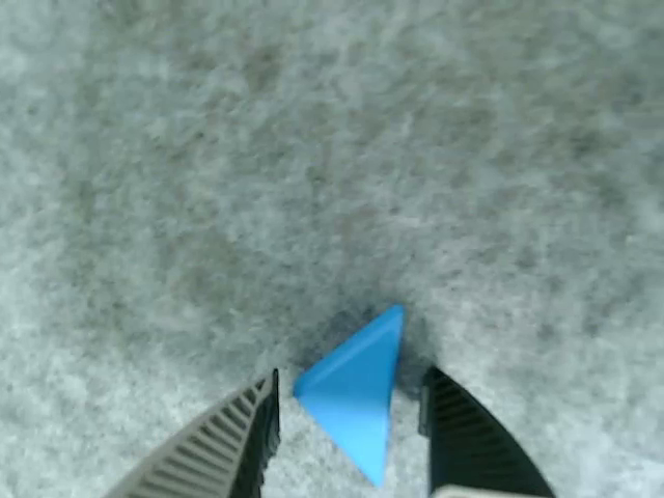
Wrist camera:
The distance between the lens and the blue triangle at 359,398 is 11.9 centimetres.
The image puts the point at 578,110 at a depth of 9.7 centimetres.
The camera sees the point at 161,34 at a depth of 9.6 centimetres.
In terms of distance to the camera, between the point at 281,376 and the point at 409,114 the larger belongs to the point at 281,376.
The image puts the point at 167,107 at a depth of 10.1 centimetres.
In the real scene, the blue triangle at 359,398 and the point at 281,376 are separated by 2.1 centimetres, point to point.
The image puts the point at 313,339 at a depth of 11.9 centimetres.
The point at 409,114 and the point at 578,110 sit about 3.4 centimetres from each other.
